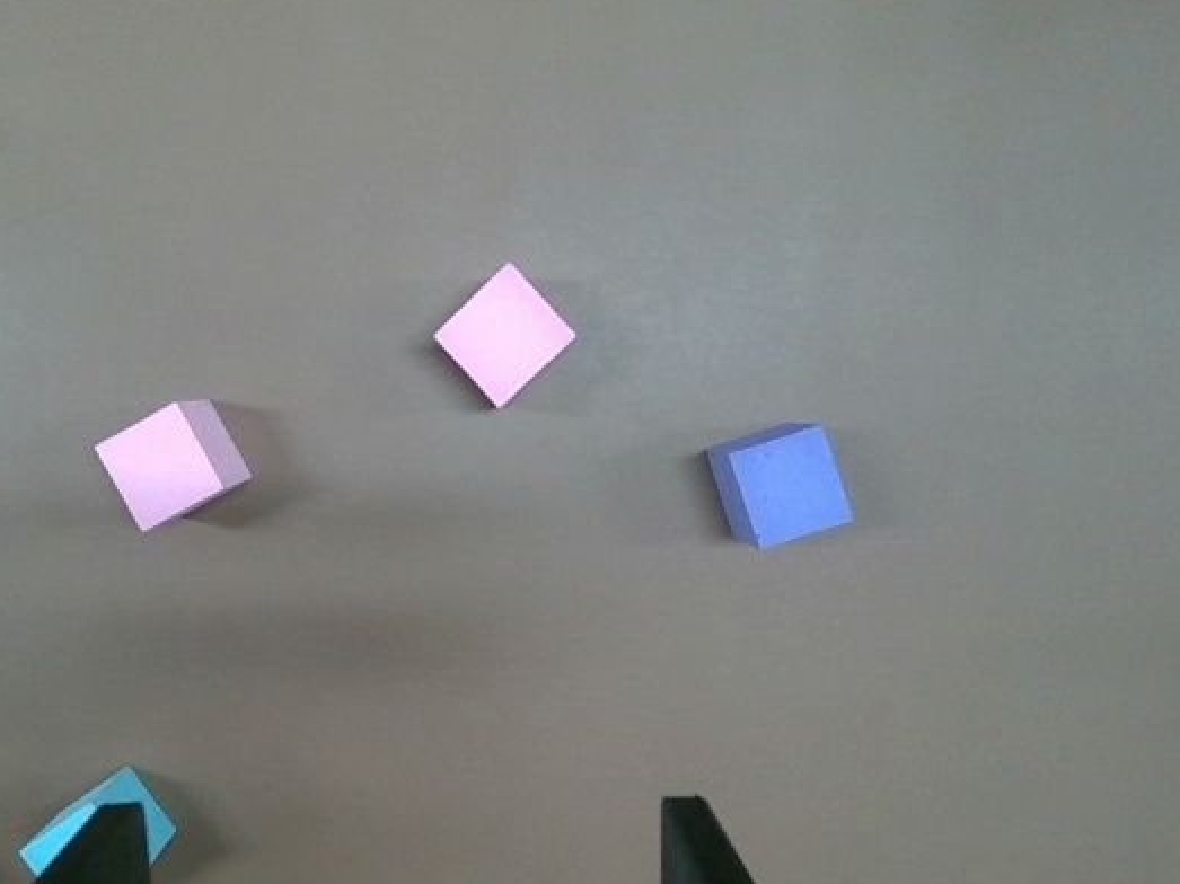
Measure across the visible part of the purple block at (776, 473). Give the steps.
Actual size ≈ 6.7 cm
Endpoints: (763, 432), (797, 539)
Size in pixels = sqrt((797 - 763)^2 + (539 - 432)^2) = 112 px
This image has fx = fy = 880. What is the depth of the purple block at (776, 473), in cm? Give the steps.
Depth = focal length * actual size / size in pixels = 880 * 6.7 / 112 = 52.6 cm
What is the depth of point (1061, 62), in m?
0.530
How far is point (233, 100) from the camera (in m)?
0.555
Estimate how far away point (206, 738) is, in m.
0.608
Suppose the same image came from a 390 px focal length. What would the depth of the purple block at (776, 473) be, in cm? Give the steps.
Depth = focal length * actual size / size in pixels = 390 * 6.7 / 112 = 23.3 cm
